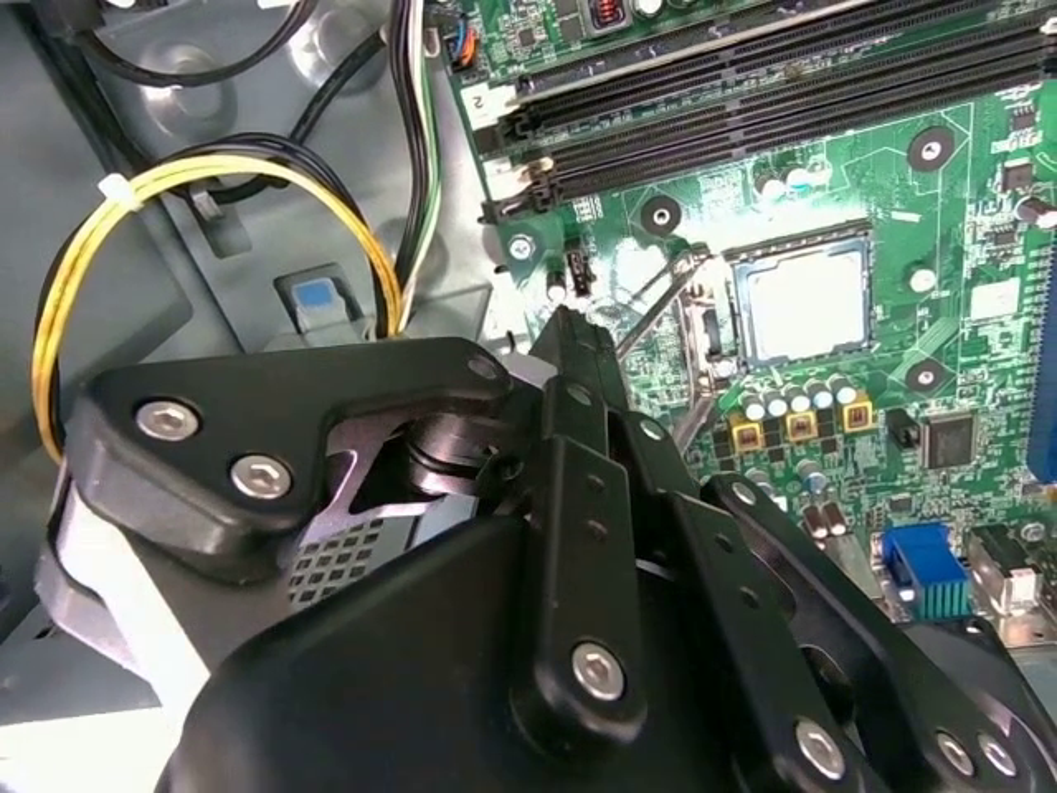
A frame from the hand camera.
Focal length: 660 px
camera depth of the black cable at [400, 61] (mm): 175
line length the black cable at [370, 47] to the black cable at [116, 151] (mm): 90
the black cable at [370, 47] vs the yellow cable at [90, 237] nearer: yellow cable
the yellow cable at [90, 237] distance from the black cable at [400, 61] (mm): 90
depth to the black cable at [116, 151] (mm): 203
